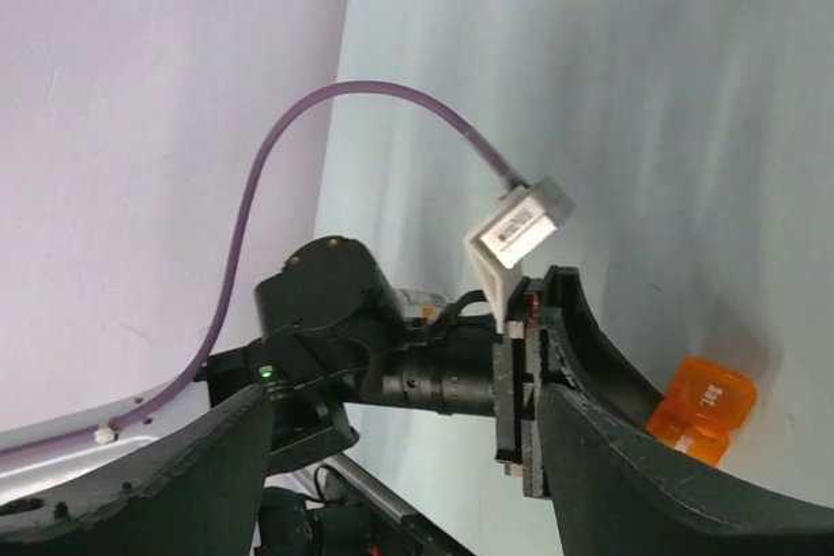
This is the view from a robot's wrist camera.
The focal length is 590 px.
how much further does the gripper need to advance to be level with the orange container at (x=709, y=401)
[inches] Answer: 3.4
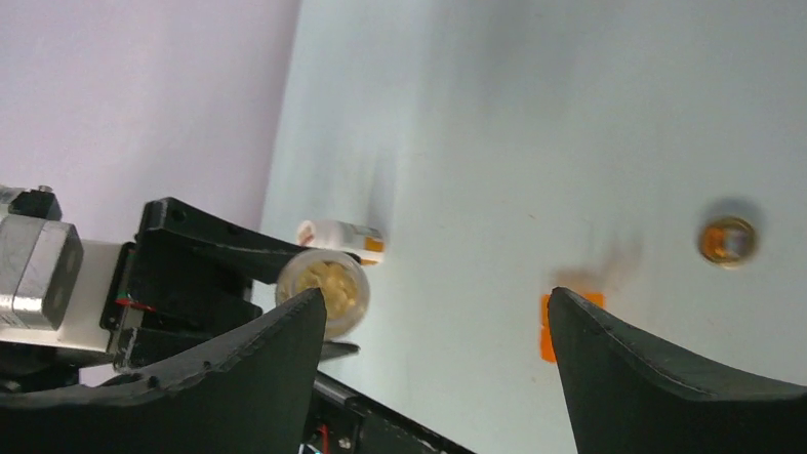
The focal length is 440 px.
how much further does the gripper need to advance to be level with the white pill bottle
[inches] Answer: 9.6
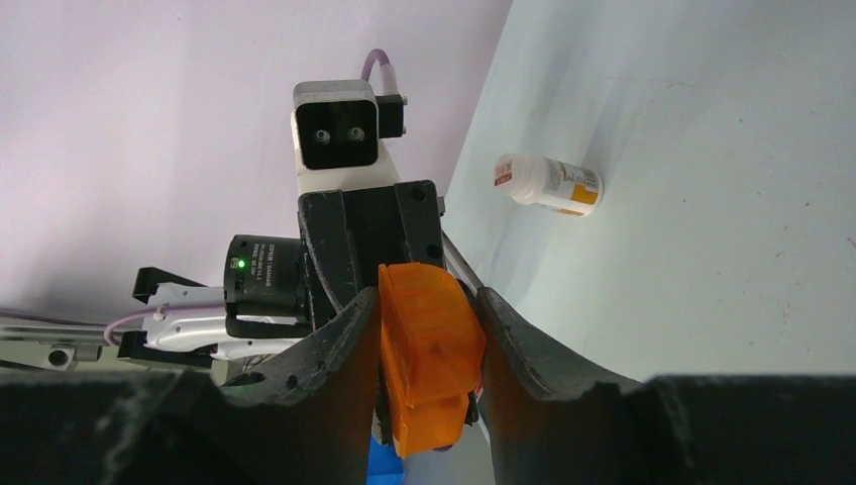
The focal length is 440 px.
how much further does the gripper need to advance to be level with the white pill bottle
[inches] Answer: 8.8
